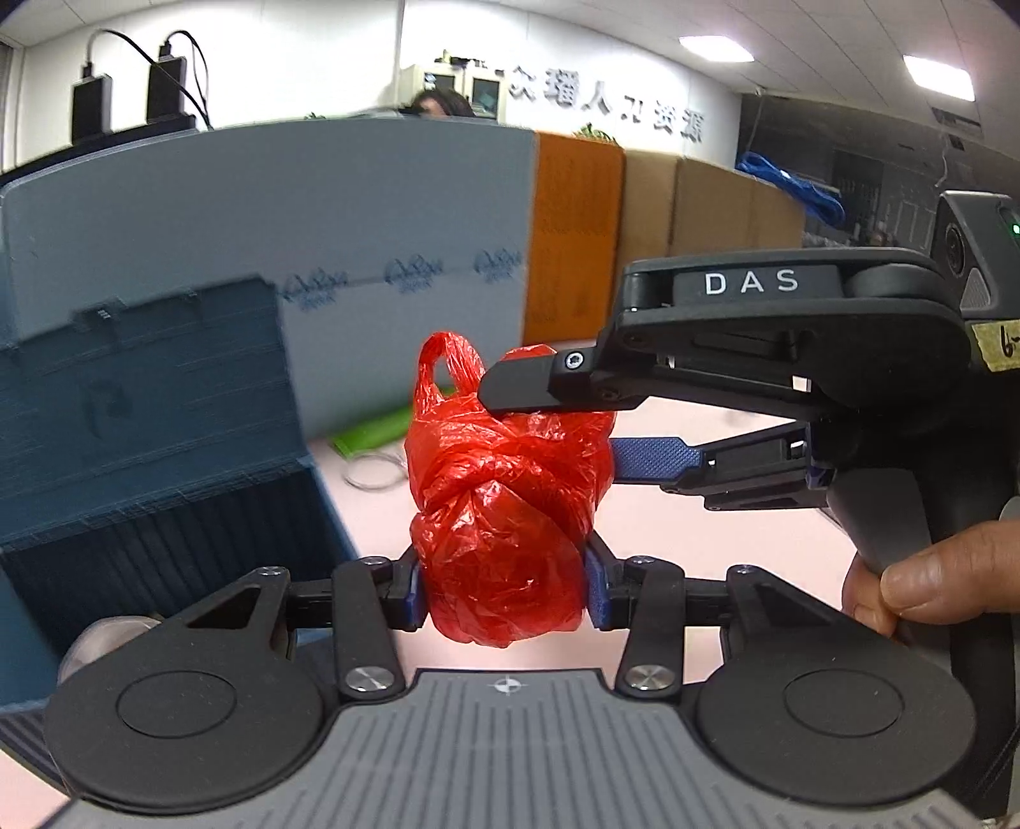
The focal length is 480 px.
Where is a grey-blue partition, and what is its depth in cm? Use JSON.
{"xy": [319, 210], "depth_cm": 31.0}
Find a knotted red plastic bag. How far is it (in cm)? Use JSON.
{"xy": [502, 484], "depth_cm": 12.8}
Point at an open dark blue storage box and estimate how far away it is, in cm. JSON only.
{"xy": [145, 446], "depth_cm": 18.1}
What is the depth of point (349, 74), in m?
2.799
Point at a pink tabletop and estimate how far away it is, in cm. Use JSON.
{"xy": [700, 542], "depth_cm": 31.8}
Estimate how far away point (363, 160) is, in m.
0.310
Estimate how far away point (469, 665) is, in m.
0.228
